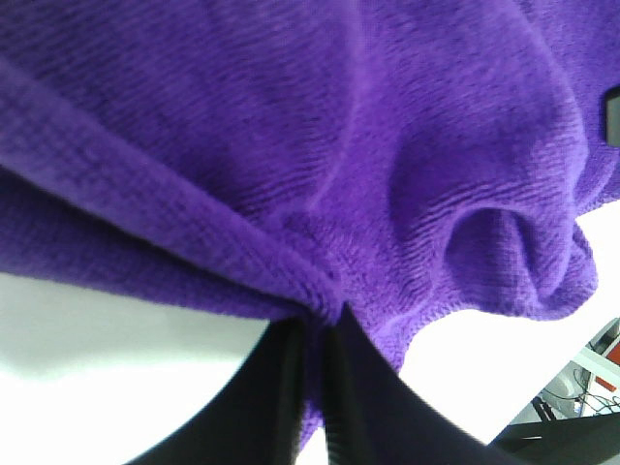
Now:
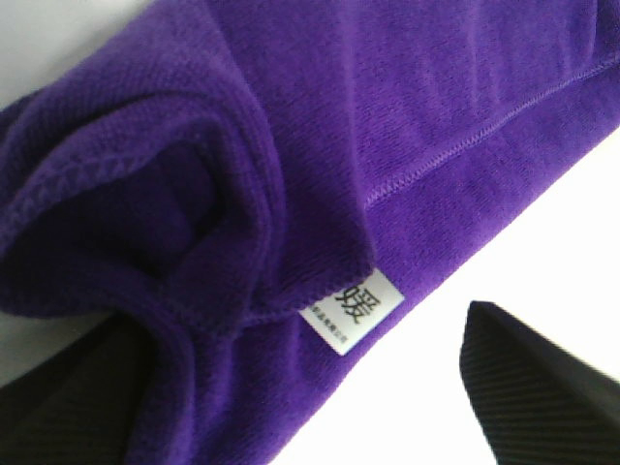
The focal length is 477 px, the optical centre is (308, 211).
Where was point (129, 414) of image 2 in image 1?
on the gripper
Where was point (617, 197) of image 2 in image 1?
out of view
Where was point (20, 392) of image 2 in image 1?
on the gripper
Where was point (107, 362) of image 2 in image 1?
on the gripper
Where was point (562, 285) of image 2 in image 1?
out of view
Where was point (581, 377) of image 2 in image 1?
on the gripper
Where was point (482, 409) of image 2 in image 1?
on the gripper
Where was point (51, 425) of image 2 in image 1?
on the gripper
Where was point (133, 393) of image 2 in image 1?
on the gripper
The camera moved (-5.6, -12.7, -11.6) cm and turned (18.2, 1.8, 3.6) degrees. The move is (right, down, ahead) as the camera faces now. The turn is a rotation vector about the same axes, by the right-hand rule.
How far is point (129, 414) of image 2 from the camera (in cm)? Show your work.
In image 1: it moves with the camera, so can't triangulate
Estimated depth ≈ 10.4 cm
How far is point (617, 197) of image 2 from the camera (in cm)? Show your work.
In image 1: out of view, so can't triangulate
Estimated depth ≈ 29.6 cm
